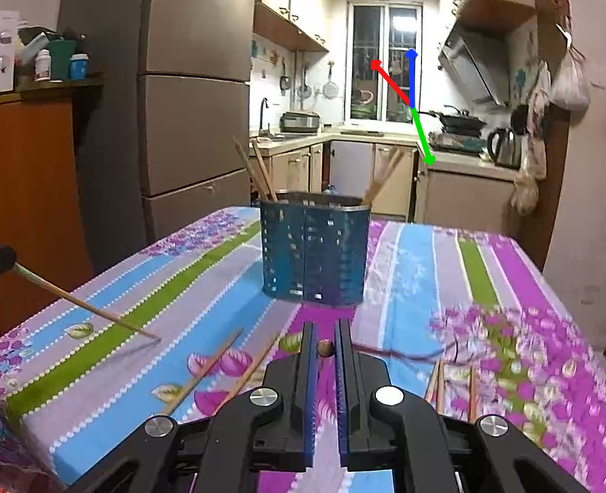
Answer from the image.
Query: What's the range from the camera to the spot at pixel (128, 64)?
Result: Around 79.7 cm
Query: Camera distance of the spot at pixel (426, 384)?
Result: Around 31.6 cm
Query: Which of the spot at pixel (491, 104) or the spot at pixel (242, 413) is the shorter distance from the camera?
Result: The spot at pixel (242, 413)
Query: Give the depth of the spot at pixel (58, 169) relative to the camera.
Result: Around 81.0 cm
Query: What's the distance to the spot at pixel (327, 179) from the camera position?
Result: Around 315.7 cm
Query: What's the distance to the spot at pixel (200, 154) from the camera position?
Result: Around 107.9 cm
